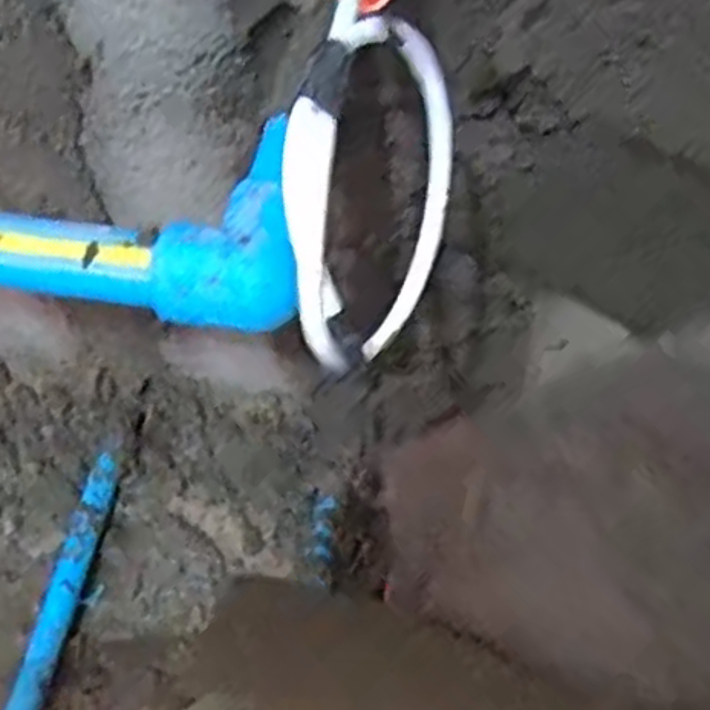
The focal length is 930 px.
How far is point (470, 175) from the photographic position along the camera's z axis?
45.2 centimetres

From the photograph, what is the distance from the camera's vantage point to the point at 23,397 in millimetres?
708

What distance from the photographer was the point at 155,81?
444 millimetres

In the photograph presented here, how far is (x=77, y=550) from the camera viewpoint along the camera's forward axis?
0.647 m

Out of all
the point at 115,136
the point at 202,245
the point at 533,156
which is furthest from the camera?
the point at 115,136

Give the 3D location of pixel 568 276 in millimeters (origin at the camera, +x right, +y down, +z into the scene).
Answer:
(113, -42, 491)

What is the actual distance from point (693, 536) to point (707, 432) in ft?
0.123

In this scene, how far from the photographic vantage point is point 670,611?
0.327 m

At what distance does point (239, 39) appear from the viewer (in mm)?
412

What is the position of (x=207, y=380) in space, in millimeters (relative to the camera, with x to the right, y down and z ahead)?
(-109, 19, 686)

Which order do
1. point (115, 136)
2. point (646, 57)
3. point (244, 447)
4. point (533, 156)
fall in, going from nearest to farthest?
1. point (646, 57)
2. point (533, 156)
3. point (115, 136)
4. point (244, 447)

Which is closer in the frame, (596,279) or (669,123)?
(669,123)

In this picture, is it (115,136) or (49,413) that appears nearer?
(115,136)

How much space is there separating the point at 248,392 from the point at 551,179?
0.325 meters

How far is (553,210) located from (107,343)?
1.178ft

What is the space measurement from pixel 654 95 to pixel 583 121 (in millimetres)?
31

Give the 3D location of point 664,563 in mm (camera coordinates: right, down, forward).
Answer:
(110, 74, 330)

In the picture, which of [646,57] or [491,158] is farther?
[491,158]

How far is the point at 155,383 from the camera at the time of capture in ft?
2.275

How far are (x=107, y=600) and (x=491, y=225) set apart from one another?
391 millimetres

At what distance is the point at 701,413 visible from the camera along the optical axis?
1.081 feet

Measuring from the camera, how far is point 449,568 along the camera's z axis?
1.137 ft

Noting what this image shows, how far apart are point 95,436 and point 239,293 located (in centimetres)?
43.8
